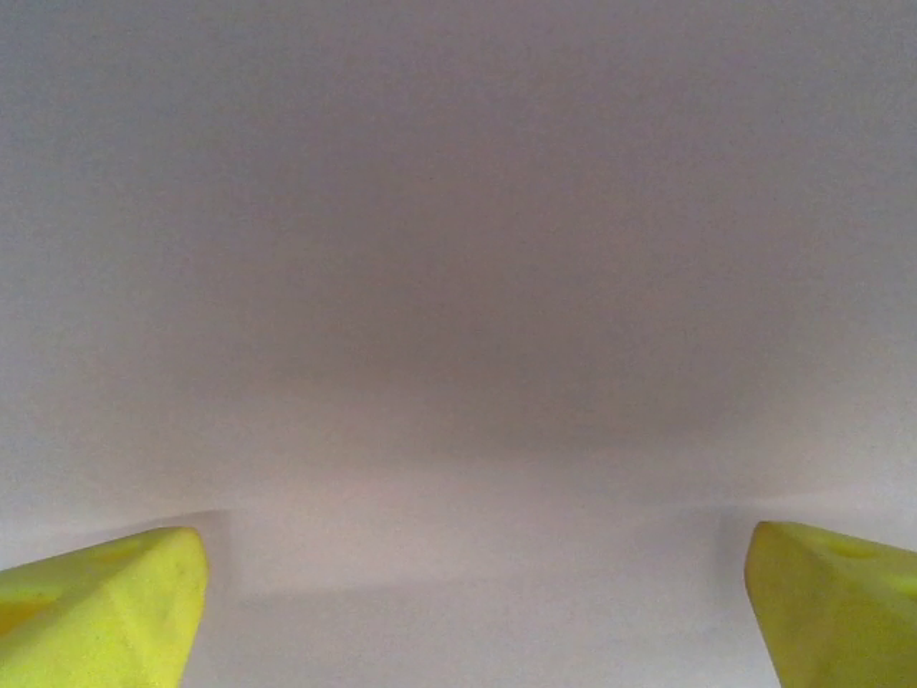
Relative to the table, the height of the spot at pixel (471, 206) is 0.0 centimetres.
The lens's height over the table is 8.2 centimetres.
